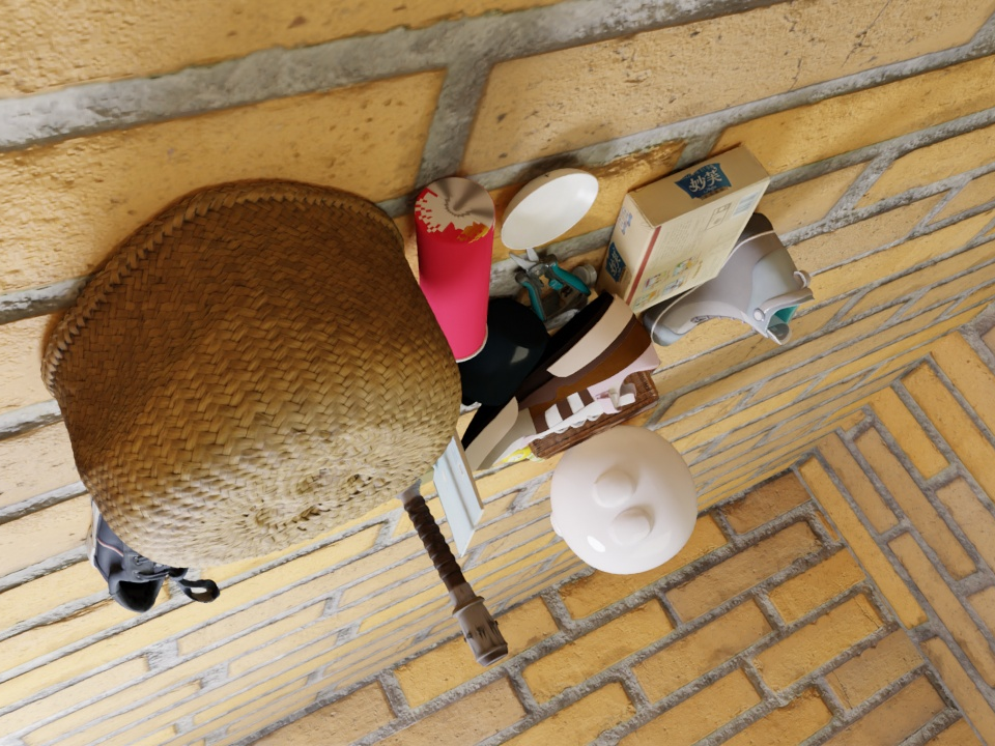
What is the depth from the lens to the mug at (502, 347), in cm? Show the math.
Edges: (516, 299), (464, 404)
Physical size parallel to the image plane ≈ 13.2 cm
Size in the image = √((516 − 464)² + (404 − 299)²) = 117 px
Focal length ≈ 950 px
Distance = focal length × physical size / size in the image = 950 × 13.2 / 117 = 107.2 cm
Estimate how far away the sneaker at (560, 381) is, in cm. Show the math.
Edges: (471, 470), (647, 330)
Physical size parallel to the image plane ≈ 27.0 cm
Size in the image = √((647 − 471)² + (470 − 330)²) = 225 px
Distance = focal length × physical size / size in the image = 950 × 27.0 / 225 = 114.0 cm
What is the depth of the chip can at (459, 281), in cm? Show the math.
Edges: (456, 176), (456, 361)
Physical size parallel to the image plane ≈ 17.1 cm
Size in the image = 361 − 176 = 185 px
Distance = focal length × physical size / size in the image = 950 × 17.1 / 185 = 87.8 cm
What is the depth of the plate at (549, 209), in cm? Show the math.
Edges: (501, 240), (596, 177)
Physical size parallel to the image plane ≈ 10.7 cm
Size in the image = √((596 − 501)² + (240 − 177)²) = 114 px
Distance = focal length × physical size / size in the image = 950 × 10.7 / 114 = 89.2 cm
